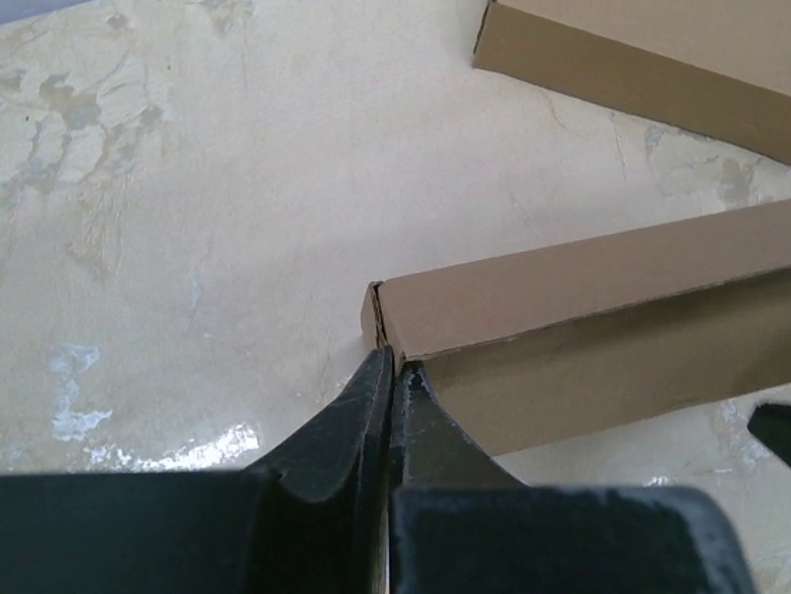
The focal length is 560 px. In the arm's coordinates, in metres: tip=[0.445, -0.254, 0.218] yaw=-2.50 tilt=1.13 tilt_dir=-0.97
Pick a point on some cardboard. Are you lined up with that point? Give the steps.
Cardboard: pixel (722, 33)
Going straight down, the gripper lands at: (384, 404)
Offset right in the picture ≈ 0.221 m
Offset up in the picture ≈ 0.238 m
Picture right, in the arm's axes = (cos(yaw), sin(yaw)) = (cos(-2.50), sin(-2.50)) = (-0.801, -0.598)
Picture up, in the arm's axes = (-sin(yaw), cos(yaw)) = (0.598, -0.801)
Move = offset right · picture right + offset up · picture up = 0.221 · (-0.801, -0.598) + 0.238 · (0.598, -0.801) = (-0.035, -0.323) m
New position = tip + move = (0.445, -0.254) + (-0.035, -0.323) = (0.410, -0.577) m
Distance to move = √((-0.035)² + (-0.323)²) = 0.325 m
Lined up (within 0.02 m)? 0.325 ≥ 0.02, so no
